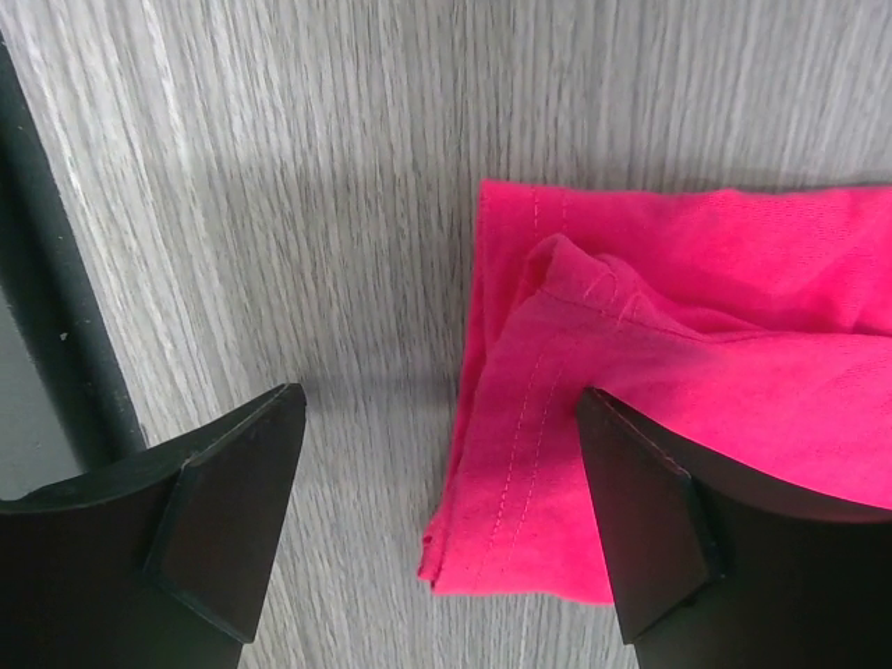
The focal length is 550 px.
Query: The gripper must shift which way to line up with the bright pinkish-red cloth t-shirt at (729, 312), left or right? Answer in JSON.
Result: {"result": "right"}
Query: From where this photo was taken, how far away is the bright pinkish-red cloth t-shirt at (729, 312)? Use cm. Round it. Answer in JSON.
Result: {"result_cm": 14}
